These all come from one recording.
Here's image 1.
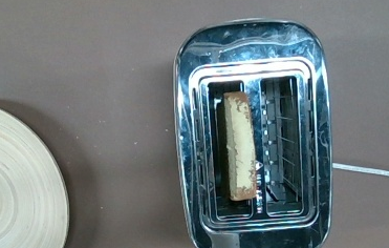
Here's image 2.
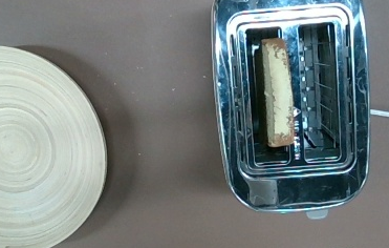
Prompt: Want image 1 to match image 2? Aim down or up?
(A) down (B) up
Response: A

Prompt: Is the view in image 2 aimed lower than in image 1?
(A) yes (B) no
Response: A

